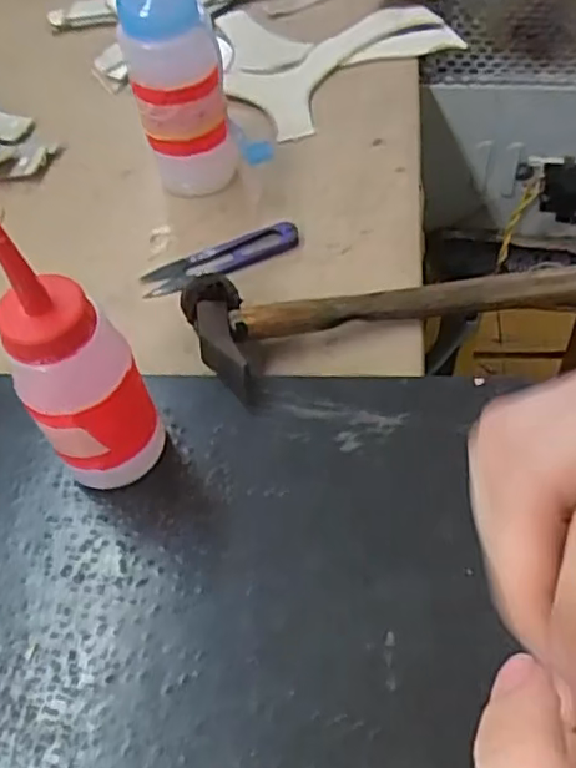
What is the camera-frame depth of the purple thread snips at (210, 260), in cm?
48.7
